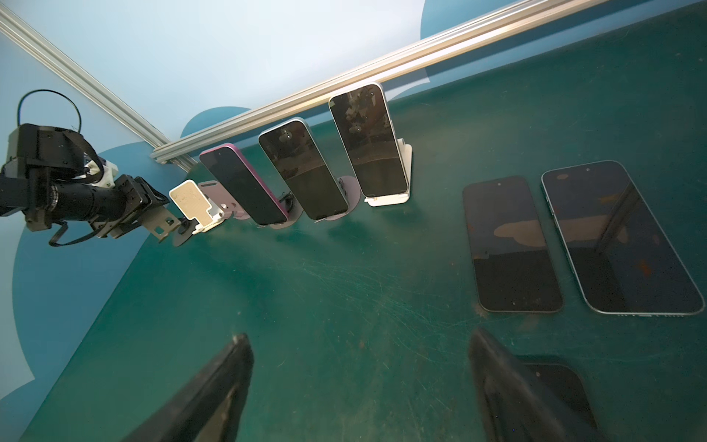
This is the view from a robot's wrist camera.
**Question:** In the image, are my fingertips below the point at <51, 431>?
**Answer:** No.

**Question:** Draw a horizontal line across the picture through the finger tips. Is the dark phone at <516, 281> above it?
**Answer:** Yes.

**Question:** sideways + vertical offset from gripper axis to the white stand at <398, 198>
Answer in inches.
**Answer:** 2.6 inches right, 2.7 inches down.

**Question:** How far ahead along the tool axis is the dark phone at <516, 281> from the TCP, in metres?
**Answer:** 0.126 metres.

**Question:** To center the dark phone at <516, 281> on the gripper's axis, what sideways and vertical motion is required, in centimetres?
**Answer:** 16.4 centimetres right, 9.0 centimetres down.

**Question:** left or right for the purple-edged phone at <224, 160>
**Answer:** Left.

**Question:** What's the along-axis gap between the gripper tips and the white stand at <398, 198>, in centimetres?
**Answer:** 26.2 centimetres.

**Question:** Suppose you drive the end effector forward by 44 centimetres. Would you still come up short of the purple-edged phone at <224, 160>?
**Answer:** No.

